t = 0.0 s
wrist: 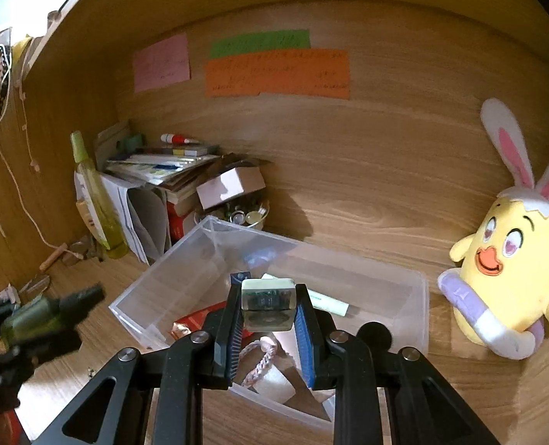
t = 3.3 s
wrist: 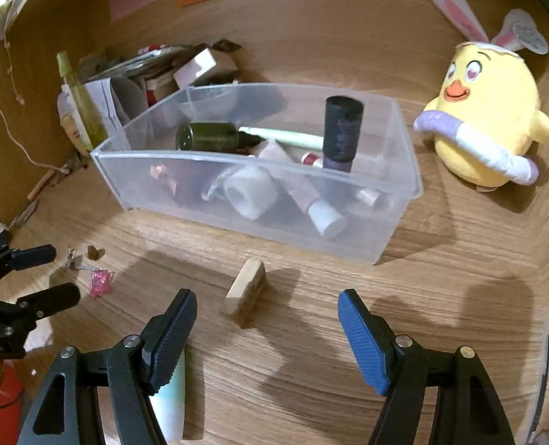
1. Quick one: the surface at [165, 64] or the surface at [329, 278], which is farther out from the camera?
The surface at [165, 64] is farther.
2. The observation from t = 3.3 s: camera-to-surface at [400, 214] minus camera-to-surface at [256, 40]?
Estimated -6.6 in.
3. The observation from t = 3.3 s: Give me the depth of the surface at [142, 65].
Around 9.1 in.
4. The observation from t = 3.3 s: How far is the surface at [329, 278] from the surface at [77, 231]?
Somewhere around 10.9 in.
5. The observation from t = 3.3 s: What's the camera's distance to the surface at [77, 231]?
8.3 in or so.
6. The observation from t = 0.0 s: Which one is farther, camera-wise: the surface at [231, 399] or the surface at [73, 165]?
The farther one is the surface at [73, 165].
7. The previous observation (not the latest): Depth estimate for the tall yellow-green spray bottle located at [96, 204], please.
I'd estimate 11.2 in.
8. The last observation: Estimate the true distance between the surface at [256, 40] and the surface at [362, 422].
17.4 in
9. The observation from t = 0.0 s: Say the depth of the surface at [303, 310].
I'd estimate 3.8 in.
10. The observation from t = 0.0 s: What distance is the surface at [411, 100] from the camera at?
Maybe 8.6 in.
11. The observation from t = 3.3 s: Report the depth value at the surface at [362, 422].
I'd say 3.6 in.
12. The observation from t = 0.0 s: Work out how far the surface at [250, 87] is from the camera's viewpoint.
11.4 in from the camera.
